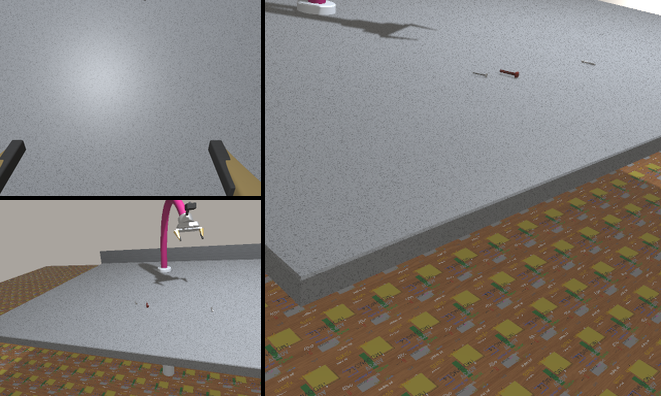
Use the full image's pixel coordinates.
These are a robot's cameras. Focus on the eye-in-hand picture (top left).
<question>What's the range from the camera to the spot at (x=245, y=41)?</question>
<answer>approximately 38.1 cm</answer>
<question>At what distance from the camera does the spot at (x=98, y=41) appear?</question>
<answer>approximately 37.8 cm</answer>
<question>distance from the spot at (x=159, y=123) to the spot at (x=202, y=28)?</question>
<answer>approximately 17.8 cm</answer>
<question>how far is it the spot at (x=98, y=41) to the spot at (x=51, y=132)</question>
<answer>approximately 16.4 cm</answer>
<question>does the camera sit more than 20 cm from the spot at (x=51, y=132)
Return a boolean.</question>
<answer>true</answer>
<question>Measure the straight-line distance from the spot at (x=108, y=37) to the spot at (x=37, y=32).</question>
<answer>approximately 12.0 cm</answer>
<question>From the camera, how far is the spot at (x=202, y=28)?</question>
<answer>approximately 38.5 cm</answer>
